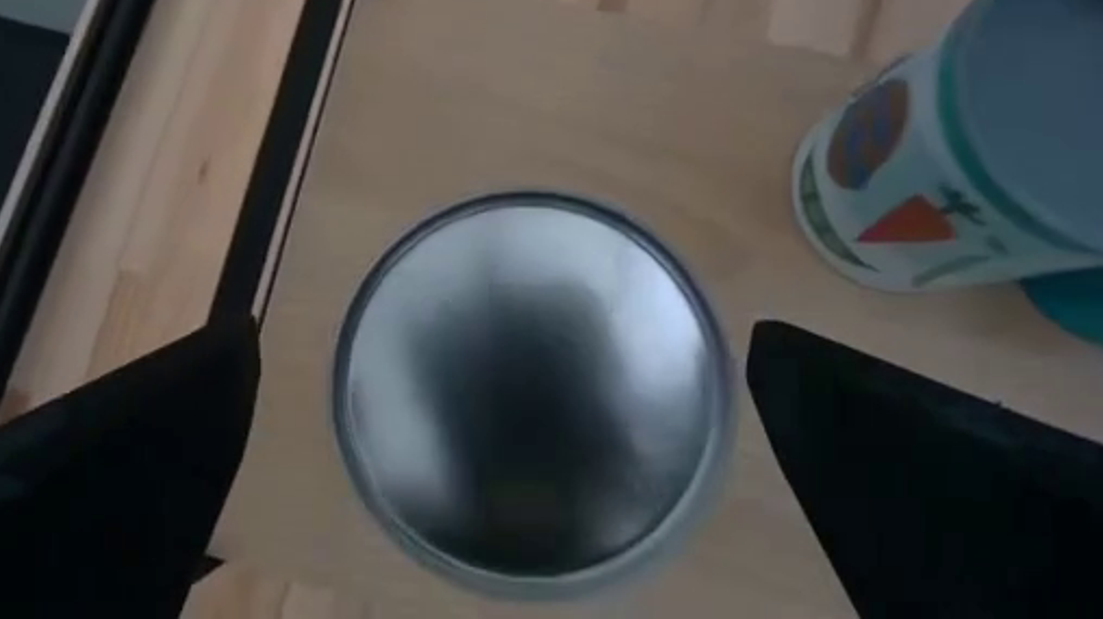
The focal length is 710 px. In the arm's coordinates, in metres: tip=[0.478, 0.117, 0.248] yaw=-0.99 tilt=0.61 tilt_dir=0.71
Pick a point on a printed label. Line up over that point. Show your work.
Printed label: at (910, 224)
Spot straight below the gripper: (521, 363)
Offset right in the image ≈ 0.092 m
Offset up in the image ≈ 0.034 m
Image right, in the arm's axes = (cos(yaw), sin(yaw)) = (cos(-0.99), sin(-0.99)) = (0.549, -0.836)
Image up, in the arm's axes = (-sin(yaw), cos(yaw)) = (0.836, 0.549)
Move = offset right × image right + offset up × image up = 0.092 × (0.549, -0.836) + 0.034 × (0.836, 0.549) = (0.079, -0.058) m
Target = tip + move = (0.478, 0.117) + (0.079, -0.058) = (0.557, 0.059) m
Length of the move = √(0.079² + (-0.058)²) = 0.098 m
Lined up to begin with (within 0.02 m)? 0.098 ≥ 0.02, so no
